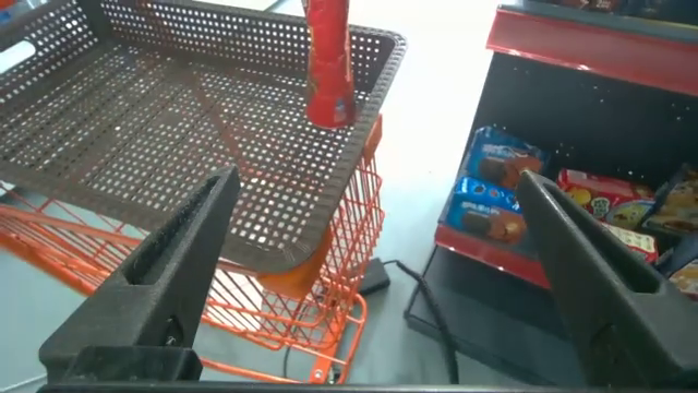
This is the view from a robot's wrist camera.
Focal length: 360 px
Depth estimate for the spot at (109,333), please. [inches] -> 2.7 inches
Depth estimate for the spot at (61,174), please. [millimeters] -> 423 millimeters
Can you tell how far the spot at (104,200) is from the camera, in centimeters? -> 34.3 centimeters
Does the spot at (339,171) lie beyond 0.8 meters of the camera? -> no
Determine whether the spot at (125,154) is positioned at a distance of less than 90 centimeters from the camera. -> yes
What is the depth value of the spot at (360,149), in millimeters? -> 328 millimeters
